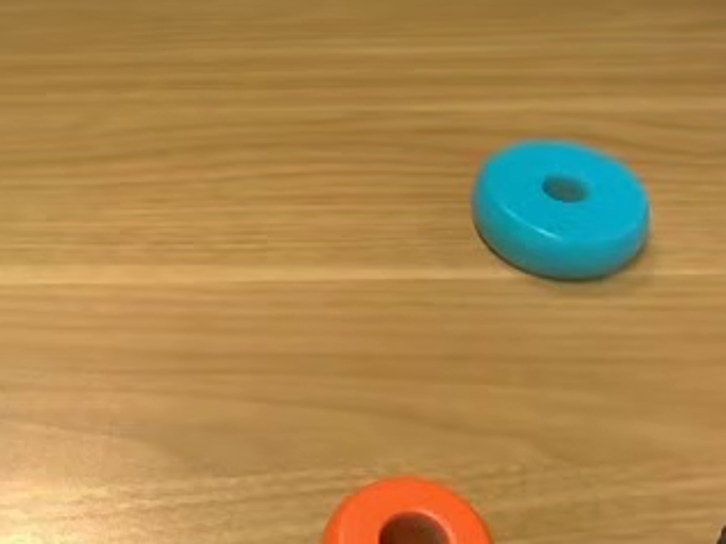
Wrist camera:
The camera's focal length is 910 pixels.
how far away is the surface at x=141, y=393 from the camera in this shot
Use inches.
10.6 inches

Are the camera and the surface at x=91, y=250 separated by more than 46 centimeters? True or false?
false

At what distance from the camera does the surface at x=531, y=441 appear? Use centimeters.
27.0 centimeters

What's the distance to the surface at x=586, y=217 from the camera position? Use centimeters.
32.0 centimeters

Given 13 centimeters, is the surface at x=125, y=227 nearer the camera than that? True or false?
false

